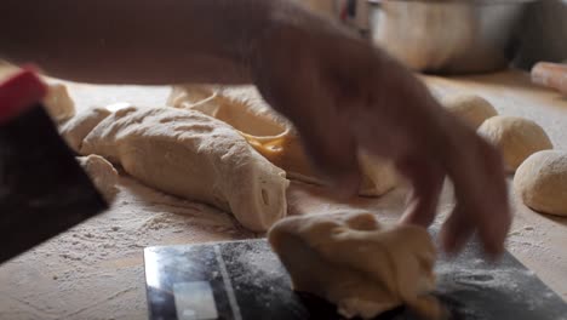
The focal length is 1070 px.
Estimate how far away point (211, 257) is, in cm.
80.0
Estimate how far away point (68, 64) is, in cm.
71.1
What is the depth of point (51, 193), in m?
0.621
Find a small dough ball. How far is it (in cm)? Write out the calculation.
Location: (515, 138)
Endpoints: (479, 127), (551, 148)
Span in pixels = √((551 − 479)² + (148 − 127)²) = 75 px
Actual span ≈ 7.3 cm
Depth = focal length × actual span / span in pixels = 1070 × 7.3 / 75 = 104.1 cm
